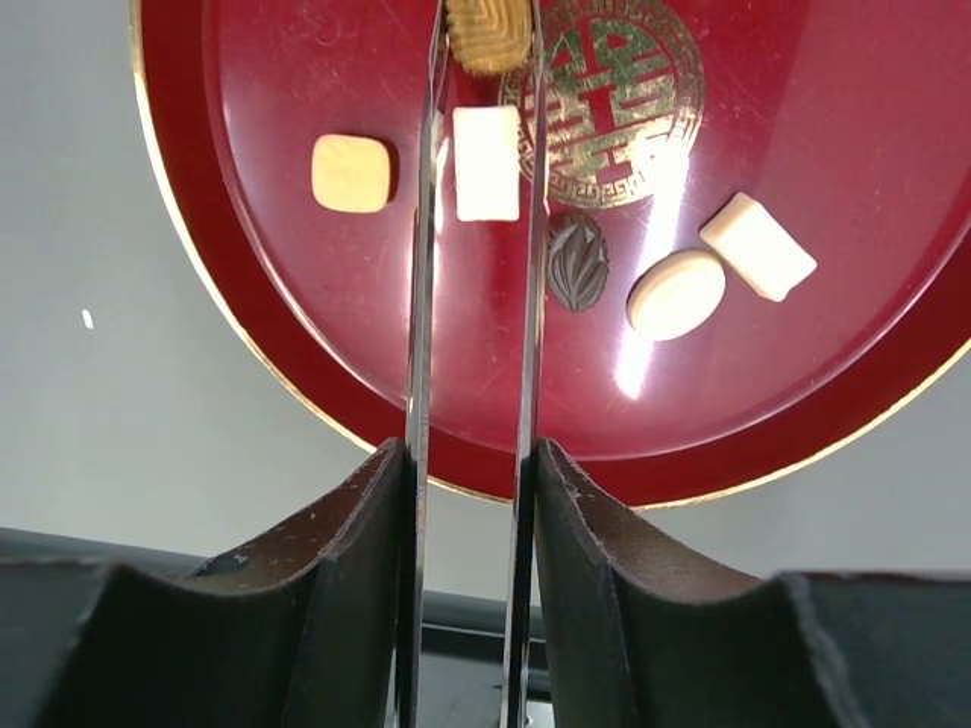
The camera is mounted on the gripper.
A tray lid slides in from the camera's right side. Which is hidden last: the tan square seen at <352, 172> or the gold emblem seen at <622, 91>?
the tan square
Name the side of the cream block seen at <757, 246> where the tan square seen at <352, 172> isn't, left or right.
right
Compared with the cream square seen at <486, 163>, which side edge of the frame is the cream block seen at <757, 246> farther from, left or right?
left
